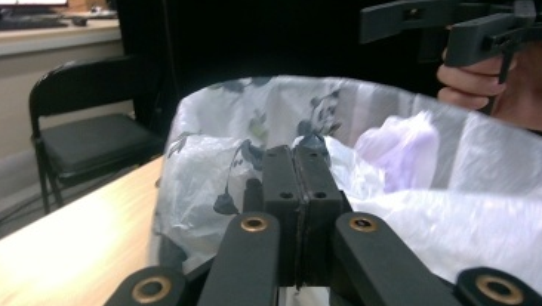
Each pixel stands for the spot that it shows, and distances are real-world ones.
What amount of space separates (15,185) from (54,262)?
139.5 centimetres

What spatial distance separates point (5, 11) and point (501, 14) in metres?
1.959

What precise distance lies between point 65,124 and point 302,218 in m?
1.480

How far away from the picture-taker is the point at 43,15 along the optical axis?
1.623m

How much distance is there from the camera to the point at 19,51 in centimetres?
132.1

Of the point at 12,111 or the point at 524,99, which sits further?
the point at 12,111

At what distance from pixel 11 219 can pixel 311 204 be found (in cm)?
176.0

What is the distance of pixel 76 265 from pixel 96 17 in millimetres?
1870

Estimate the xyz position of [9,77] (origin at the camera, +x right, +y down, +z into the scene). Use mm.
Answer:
(-1119, -324, 1324)

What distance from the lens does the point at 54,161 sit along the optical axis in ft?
3.584

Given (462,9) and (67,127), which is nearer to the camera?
(462,9)

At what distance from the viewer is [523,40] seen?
0.196m

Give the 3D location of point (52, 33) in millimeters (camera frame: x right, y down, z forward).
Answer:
(-992, -545, 1412)

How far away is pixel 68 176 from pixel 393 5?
1126 mm

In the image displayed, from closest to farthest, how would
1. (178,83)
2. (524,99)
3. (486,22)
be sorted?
(486,22) → (524,99) → (178,83)

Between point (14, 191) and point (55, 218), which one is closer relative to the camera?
point (55, 218)

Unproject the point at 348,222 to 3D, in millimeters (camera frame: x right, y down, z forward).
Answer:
(18, 16, 74)

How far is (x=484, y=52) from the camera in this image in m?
0.188

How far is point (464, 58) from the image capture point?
0.184 m

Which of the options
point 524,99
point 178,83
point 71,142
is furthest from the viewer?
point 178,83

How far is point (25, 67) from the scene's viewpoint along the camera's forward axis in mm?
1364

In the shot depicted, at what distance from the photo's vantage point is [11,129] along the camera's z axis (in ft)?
4.546

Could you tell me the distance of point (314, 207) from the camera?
8.0cm
